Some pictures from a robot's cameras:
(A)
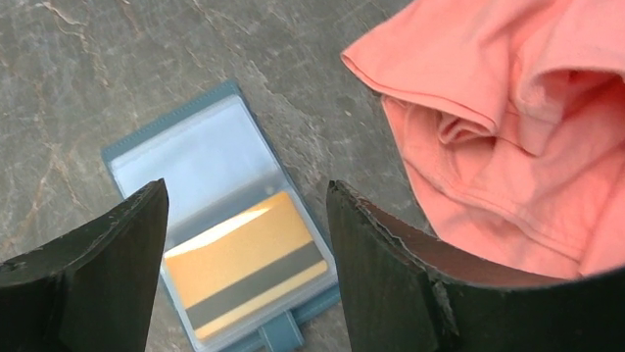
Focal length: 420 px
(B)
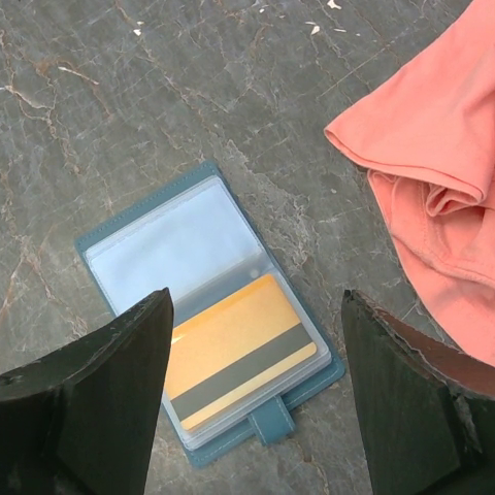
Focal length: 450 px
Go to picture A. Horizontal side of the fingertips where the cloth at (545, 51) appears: right
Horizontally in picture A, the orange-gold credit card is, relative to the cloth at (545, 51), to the left.
